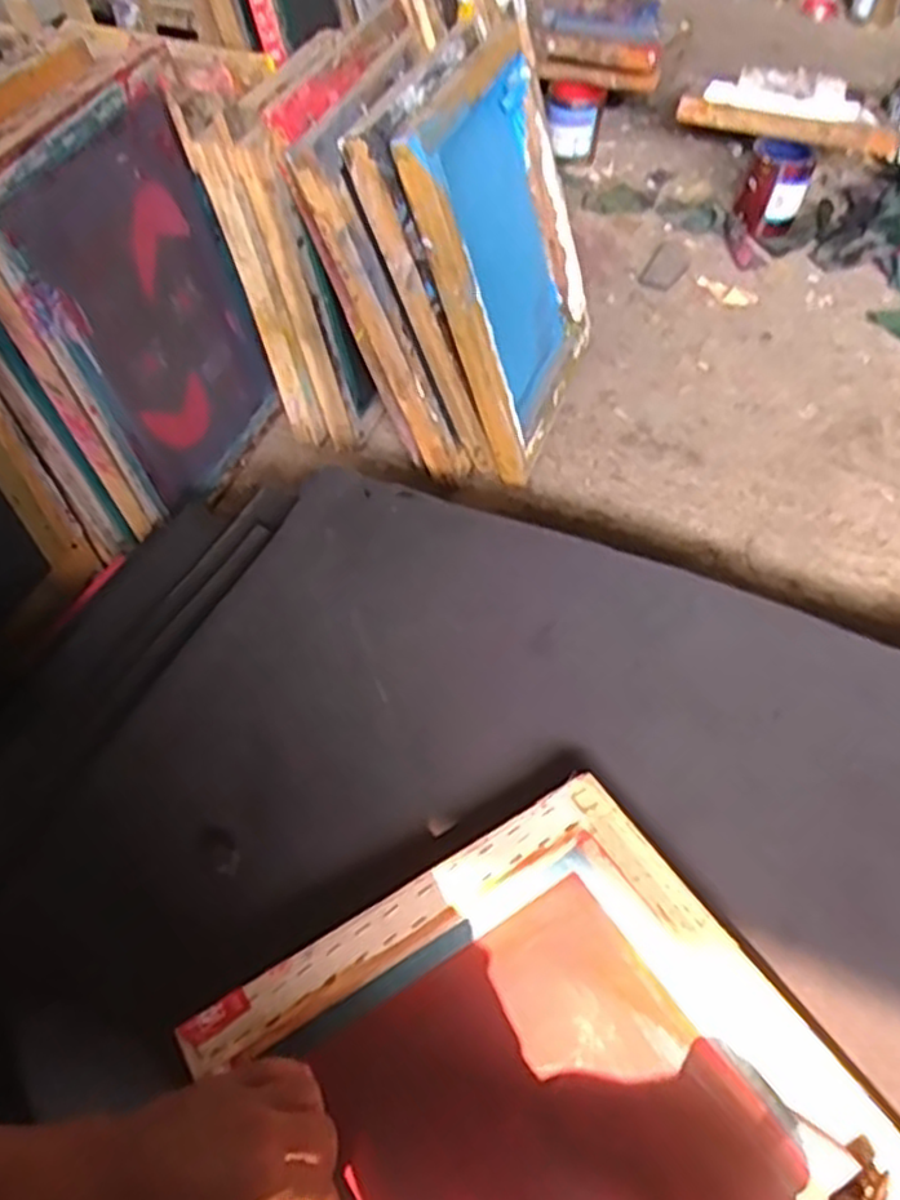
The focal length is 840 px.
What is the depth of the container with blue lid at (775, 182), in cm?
146.2
